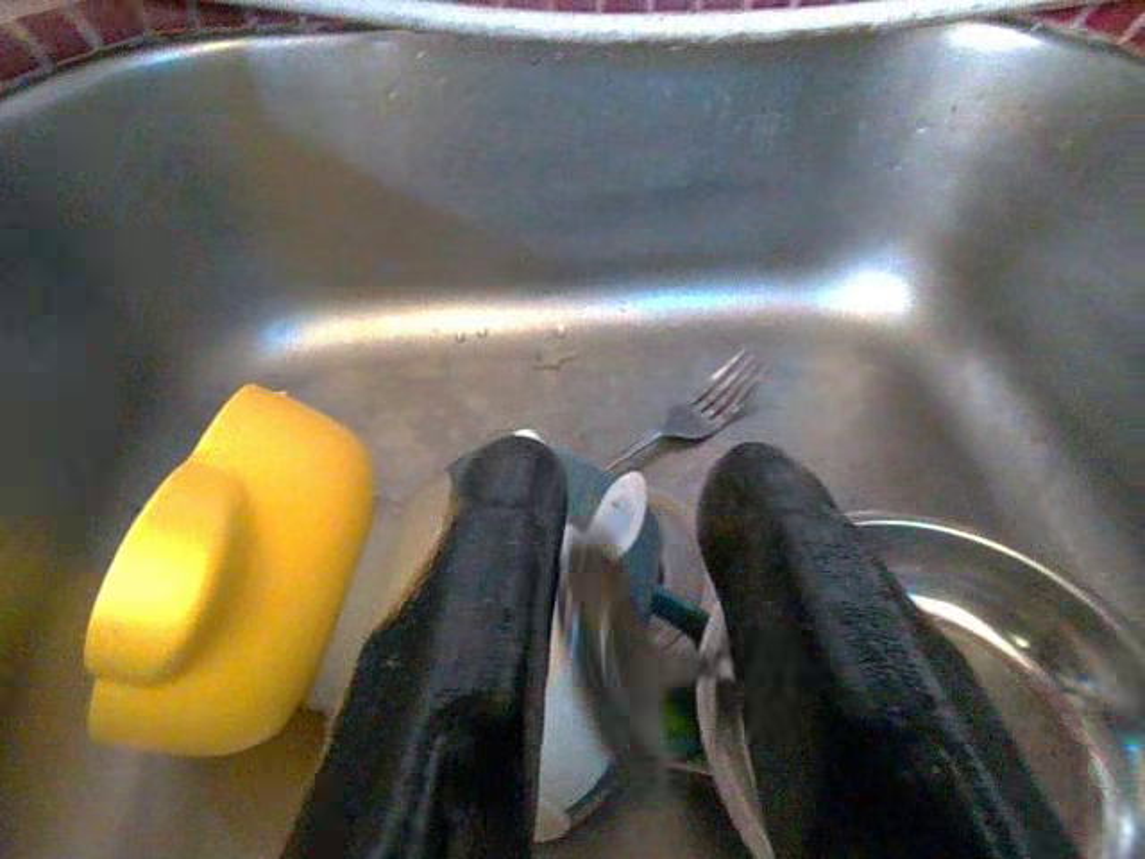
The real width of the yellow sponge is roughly 5.4 cm.
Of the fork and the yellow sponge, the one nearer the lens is the yellow sponge.
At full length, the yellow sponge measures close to 9.1 cm.
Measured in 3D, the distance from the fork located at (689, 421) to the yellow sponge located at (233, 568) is 21.5 cm.
